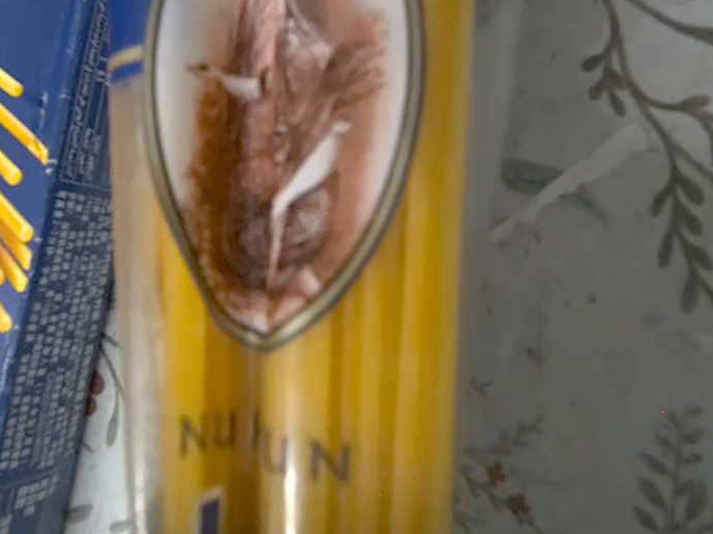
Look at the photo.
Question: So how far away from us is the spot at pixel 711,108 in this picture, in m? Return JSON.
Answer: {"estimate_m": 0.141}

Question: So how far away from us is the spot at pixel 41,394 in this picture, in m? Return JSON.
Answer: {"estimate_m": 0.151}

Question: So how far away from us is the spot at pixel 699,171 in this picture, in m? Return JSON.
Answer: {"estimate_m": 0.142}

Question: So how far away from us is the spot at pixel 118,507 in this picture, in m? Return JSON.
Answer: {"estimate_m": 0.172}

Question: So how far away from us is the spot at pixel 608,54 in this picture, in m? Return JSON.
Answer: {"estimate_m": 0.146}

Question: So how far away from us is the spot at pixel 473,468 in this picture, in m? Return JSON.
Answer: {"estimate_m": 0.152}

